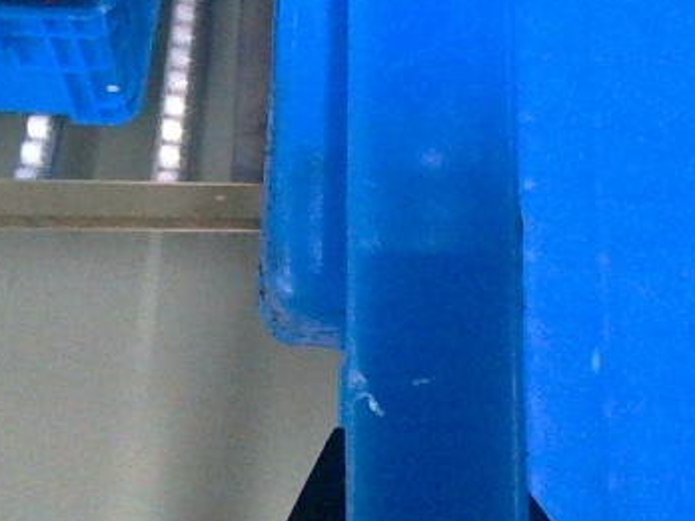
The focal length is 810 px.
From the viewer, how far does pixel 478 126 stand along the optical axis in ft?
0.24

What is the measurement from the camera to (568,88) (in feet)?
0.79

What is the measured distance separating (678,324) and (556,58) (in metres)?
0.09

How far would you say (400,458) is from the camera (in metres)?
0.07

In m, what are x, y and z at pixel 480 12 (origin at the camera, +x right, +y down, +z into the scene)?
(0.013, -0.023, 0.077)

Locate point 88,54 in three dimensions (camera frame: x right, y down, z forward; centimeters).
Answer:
(-26.9, -21.5, 84.3)

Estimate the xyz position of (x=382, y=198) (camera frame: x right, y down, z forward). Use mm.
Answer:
(3, -5, 71)

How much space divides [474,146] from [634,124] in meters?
0.18

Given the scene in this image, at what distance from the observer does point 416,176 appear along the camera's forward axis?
0.234 ft

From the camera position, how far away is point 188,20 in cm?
102.9

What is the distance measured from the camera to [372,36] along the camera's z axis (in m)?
0.08

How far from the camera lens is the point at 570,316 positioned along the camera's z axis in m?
0.23

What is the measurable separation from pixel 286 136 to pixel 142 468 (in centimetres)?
87.5

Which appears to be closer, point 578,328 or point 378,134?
point 378,134

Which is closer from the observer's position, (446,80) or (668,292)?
(446,80)

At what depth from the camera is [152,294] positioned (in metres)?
0.97

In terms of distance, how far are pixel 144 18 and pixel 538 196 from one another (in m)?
0.80

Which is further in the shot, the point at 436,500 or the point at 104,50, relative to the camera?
the point at 104,50

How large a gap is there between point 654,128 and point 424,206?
190 millimetres

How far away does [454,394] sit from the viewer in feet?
0.23

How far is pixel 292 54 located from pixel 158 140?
88.0 centimetres

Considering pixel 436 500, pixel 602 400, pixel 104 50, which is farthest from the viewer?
pixel 104 50

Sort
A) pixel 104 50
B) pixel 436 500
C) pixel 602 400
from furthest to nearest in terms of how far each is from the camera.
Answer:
pixel 104 50, pixel 602 400, pixel 436 500
